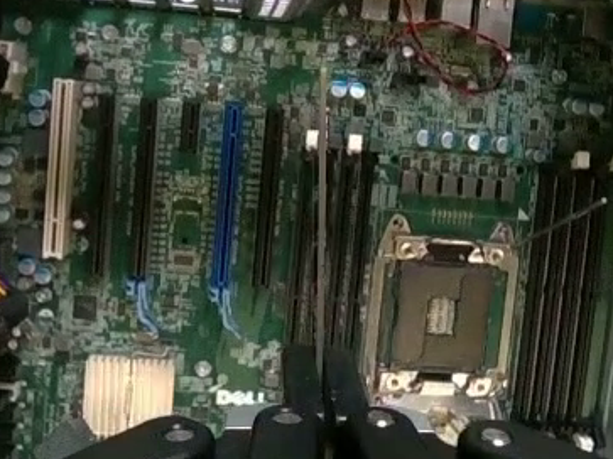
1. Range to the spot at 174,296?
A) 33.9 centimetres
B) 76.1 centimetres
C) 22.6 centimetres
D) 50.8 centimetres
A
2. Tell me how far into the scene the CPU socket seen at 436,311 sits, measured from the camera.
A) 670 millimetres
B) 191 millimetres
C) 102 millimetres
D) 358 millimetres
D
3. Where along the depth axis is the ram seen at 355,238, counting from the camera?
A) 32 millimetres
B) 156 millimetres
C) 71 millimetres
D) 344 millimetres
D
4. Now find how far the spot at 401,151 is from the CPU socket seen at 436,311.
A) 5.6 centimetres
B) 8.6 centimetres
B
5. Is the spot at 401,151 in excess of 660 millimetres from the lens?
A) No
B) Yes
A
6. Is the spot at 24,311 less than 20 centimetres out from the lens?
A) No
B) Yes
A
